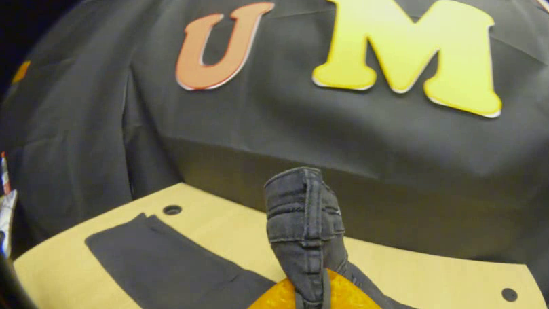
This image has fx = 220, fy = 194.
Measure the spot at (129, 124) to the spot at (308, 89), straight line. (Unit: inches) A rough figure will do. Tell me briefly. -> They're about 23 in apart.
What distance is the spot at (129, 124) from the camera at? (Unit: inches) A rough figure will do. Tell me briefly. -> Approximately 24 in.
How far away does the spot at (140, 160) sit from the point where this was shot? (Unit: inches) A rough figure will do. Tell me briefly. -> Depth: 26 in.
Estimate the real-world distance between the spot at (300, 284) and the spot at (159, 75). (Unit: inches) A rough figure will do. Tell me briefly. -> approx 27 in
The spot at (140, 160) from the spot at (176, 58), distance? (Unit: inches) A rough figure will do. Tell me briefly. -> They're about 15 in apart.
